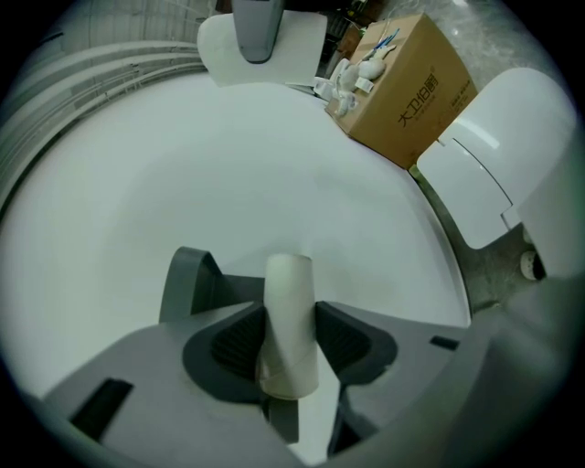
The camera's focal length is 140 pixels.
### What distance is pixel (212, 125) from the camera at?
32.7 cm

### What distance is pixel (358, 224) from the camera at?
29.7 cm

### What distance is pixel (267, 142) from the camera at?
35.2 cm

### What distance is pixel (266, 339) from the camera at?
8.9 cm

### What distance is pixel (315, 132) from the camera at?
50.1 cm

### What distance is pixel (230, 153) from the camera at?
28.4 cm

